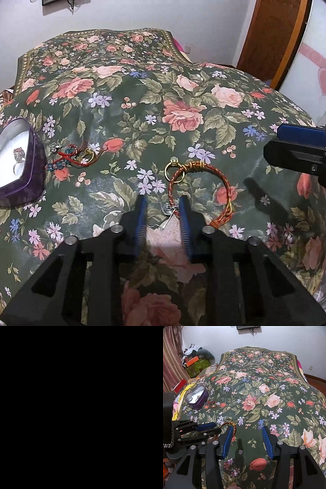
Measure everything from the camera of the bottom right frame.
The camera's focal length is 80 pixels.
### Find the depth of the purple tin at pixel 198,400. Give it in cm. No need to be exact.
I'd estimate 23 cm.

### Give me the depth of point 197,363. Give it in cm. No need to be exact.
116 cm from the camera.

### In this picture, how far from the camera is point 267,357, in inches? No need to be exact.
Somewhere near 21 in.

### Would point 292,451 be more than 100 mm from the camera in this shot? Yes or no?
no

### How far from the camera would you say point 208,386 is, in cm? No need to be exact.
I'd estimate 31 cm.

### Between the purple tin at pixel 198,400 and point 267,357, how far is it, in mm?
~611 mm

